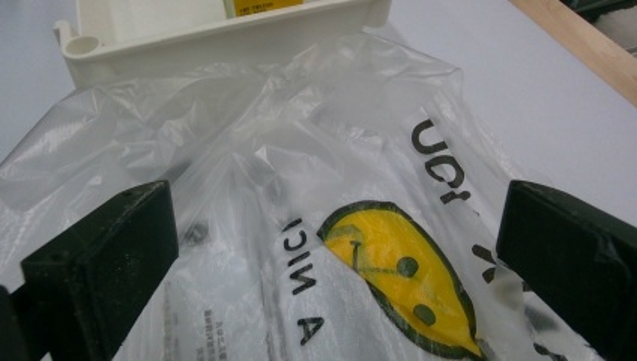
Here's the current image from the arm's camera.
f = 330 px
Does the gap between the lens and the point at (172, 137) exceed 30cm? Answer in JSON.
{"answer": false}
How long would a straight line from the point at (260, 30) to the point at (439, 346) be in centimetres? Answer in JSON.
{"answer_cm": 19.5}
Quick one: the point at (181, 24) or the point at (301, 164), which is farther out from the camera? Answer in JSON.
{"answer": "point at (181, 24)"}
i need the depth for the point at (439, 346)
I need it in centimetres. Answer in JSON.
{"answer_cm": 16.4}
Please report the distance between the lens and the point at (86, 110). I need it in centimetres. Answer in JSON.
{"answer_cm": 15.9}
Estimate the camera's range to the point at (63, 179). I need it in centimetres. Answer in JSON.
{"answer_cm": 14.4}
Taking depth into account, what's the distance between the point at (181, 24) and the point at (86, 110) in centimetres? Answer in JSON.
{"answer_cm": 18.0}
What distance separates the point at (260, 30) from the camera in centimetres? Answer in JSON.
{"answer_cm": 18.6}
